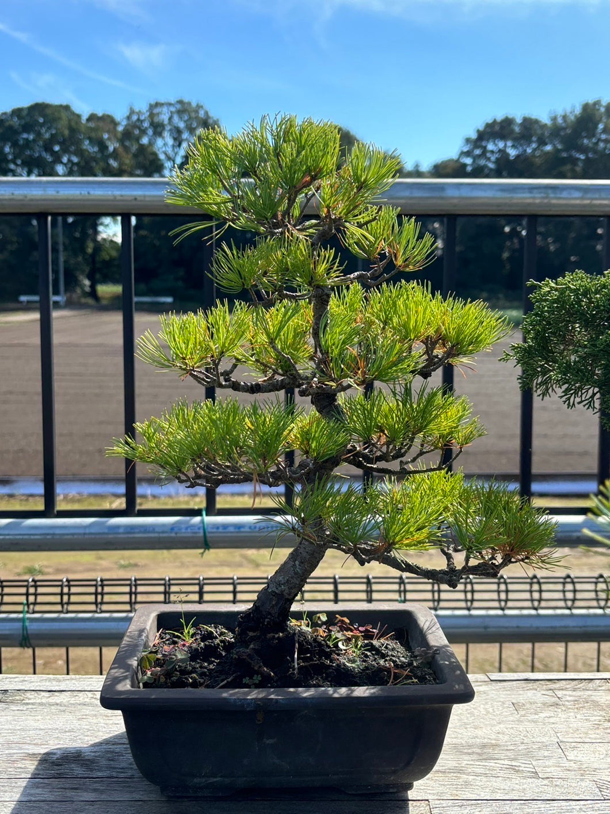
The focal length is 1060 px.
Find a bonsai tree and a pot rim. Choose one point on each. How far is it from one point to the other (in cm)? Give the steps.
Bonsai tree: at (330, 368), depth ≈ 91.1 cm
Pot rim: at (282, 696), depth ≈ 87.0 cm
Gap in the image plane ≈ 27.4 cm
Depth gap = 91.1 - 87.0 = 4.1 cm
Distance = √(gap in the image plane² + depth gap²) = √(27.4² + 4.1²) = 27.7 cm
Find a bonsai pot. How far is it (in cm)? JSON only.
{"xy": [285, 716], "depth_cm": 88.5}
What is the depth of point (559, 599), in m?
1.276
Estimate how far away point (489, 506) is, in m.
0.944
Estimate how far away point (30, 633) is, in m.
1.199
